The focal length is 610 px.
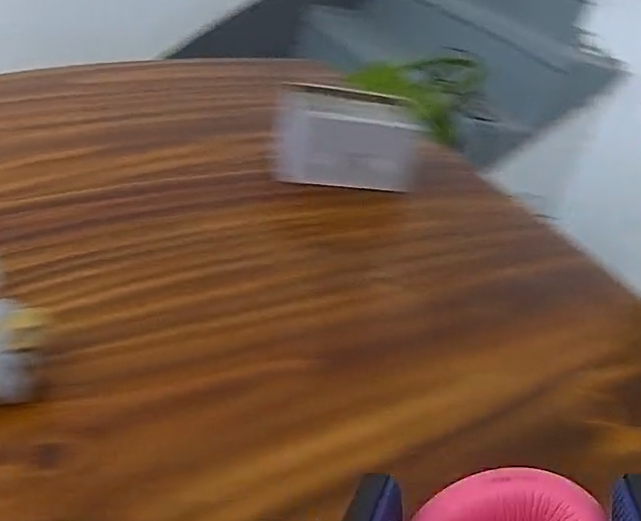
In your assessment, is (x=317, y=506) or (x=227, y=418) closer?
(x=317, y=506)

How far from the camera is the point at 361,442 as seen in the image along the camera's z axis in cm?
28.1

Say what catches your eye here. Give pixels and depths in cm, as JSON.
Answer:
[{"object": "brown wooden table", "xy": [198, 426], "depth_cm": 27.5}]

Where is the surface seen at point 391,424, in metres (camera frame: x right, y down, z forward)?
(0.034, 0.080, 0.293)

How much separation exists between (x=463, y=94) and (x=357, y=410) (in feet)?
3.798

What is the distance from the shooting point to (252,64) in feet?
2.415

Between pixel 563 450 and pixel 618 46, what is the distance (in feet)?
4.530

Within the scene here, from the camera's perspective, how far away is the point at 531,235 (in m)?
0.493

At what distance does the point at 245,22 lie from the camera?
6.098 feet

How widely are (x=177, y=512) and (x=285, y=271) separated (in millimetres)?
185

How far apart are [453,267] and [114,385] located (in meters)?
0.248

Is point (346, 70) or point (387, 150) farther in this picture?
point (346, 70)

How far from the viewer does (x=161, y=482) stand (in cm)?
24.6

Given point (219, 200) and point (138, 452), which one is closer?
point (138, 452)

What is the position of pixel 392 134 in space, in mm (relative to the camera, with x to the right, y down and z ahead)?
(54, -100, 483)

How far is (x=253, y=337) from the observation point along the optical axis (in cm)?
33.2

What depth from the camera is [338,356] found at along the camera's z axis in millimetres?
330

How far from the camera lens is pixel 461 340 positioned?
0.359 meters
